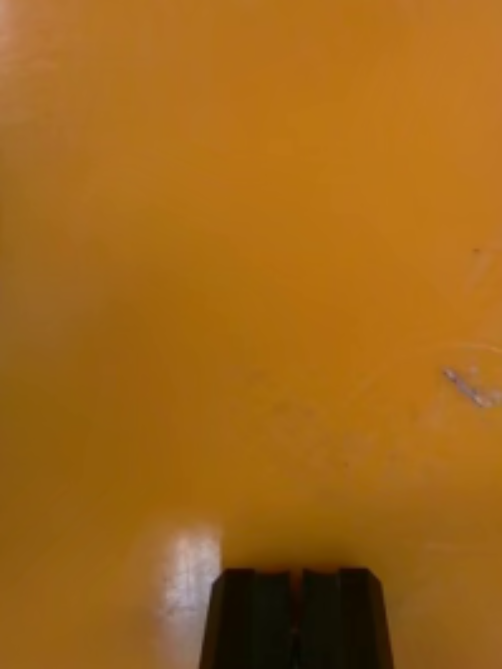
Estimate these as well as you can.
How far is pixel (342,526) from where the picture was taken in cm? 10.0 cm
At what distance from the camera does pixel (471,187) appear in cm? 8.0 cm
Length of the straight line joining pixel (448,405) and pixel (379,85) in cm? 4.2 cm
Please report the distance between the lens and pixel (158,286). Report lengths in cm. 8.9 cm
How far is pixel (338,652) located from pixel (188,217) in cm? 5.8 cm
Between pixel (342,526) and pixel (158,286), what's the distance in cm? 4.2 cm
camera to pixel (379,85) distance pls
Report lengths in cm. 7.7 cm
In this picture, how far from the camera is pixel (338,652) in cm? 9.2 cm
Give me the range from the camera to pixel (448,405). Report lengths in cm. 9.1 cm
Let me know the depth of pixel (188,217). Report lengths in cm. 8.5 cm
